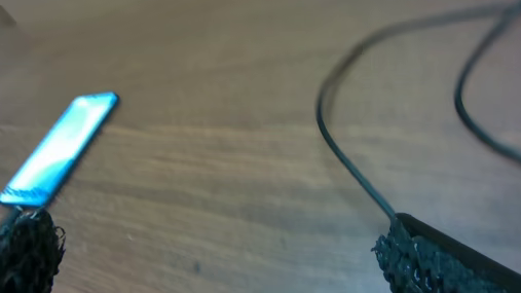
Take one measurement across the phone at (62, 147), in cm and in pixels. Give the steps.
Actual size ≈ 15.8 cm
Opposite edges: (19, 205), (104, 92)
Size in pixels = √((104 - 19)² + (205 - 92)²) = 141 px
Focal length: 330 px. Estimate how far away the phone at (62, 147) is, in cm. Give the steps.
Distance from the camera = focal length · actual size / size in pixels = 330 · 15.8 / 141 = 37.0 cm
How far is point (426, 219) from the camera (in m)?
0.194
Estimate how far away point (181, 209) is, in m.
0.264
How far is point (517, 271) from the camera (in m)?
0.163
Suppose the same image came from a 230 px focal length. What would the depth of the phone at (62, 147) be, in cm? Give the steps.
Distance from the camera = focal length · actual size / size in pixels = 230 · 15.8 / 141 = 25.8 cm
